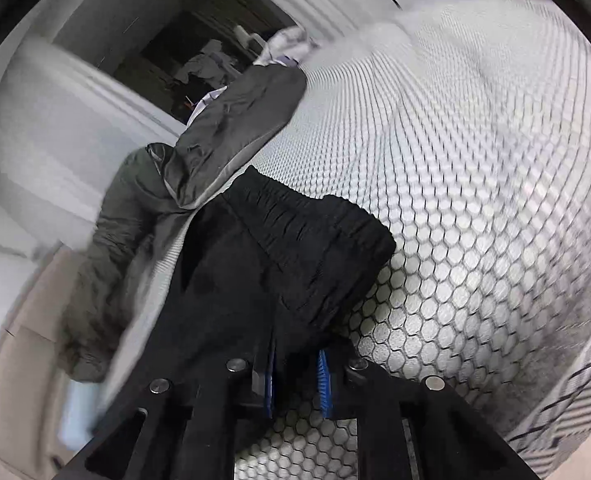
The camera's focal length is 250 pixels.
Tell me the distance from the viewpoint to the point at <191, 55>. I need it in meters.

~3.081 m.

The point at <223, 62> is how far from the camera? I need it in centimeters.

~306.4 cm.

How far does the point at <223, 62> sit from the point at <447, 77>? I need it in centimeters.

~408.0 cm.

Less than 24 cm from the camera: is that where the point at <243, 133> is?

No.

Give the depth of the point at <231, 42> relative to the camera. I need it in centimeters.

~299.7 cm.

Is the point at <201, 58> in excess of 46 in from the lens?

Yes.

